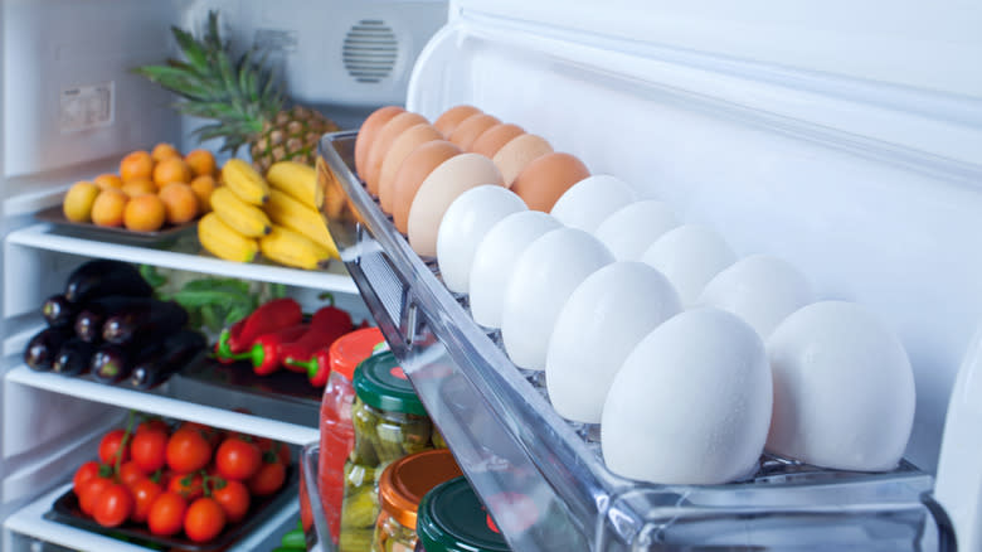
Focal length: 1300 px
Compute the depth of the jar lid at [414, 482] in camera coordinates.
=> around 3.1 feet
How far away does the banana at [299, 219] sit from the point where this was shot?
=> around 5.2 feet
From the jar lid at [414, 482], how far is the banana at [299, 219]?
=> around 2.3 feet
Along the viewing direction, how far away is the eggplant at [105, 281]?
=> around 5.5 feet
Next: depth of the point at [95, 143] minus depth of the point at [562, 105].
=> around 1.9 feet
I need to know: is the pineapple at [238, 100] over 4 feet from the camera? True or false?
=> true
Work out how far the point at [965, 49] is from the camera's viewpoint.
=> around 2.4 feet
